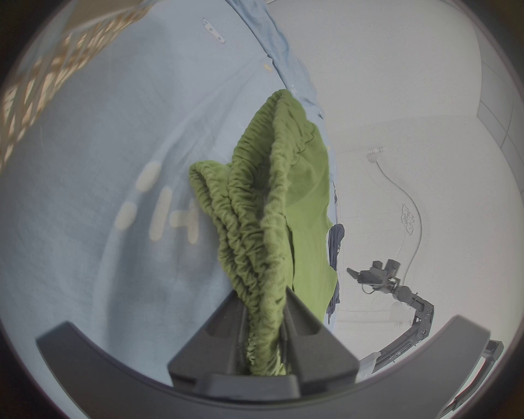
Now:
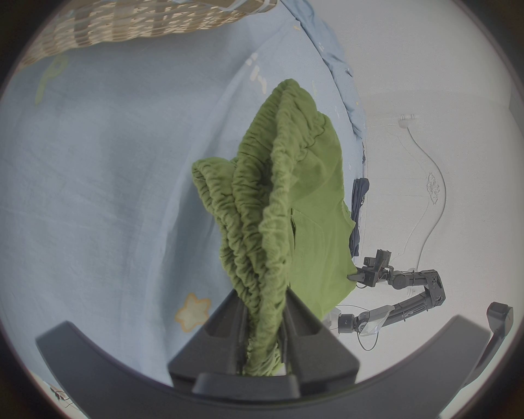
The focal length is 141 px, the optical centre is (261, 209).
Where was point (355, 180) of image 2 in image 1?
[330, 230]
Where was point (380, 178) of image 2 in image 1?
[353, 217]
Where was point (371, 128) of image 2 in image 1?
[341, 166]
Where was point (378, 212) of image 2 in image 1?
[354, 253]
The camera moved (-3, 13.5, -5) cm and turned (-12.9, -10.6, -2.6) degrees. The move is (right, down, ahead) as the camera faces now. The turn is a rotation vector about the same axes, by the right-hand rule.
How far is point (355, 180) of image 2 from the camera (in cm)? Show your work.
In image 1: (330, 230)
Lens distortion: too large to triangulate
Depth ≈ 65.2 cm
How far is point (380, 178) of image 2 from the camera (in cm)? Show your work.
In image 1: (353, 217)
Lens distortion: too large to triangulate
Depth ≈ 86.7 cm
